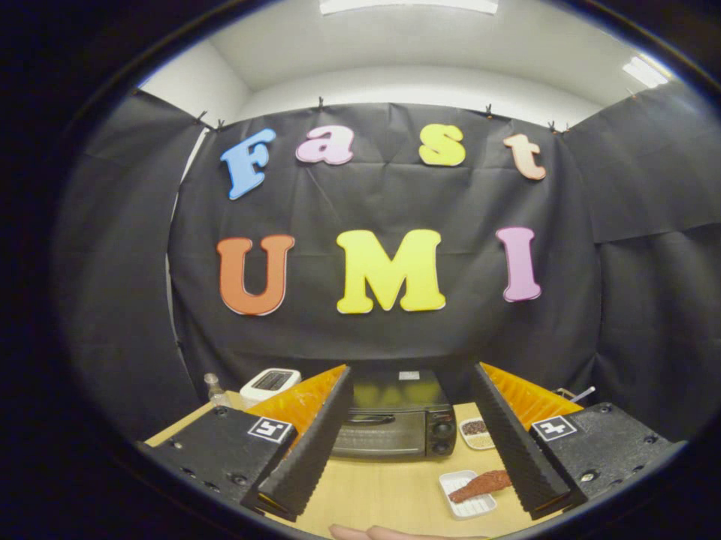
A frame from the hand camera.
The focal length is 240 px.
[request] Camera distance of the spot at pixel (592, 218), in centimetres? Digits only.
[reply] 66.1
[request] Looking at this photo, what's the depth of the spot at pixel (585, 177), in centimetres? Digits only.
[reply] 66.5
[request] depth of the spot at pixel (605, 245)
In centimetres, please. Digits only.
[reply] 60.1
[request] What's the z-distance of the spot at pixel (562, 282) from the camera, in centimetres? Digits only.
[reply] 67.7
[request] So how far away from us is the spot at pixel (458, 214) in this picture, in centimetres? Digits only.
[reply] 78.4
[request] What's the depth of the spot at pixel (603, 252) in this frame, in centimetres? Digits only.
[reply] 61.4
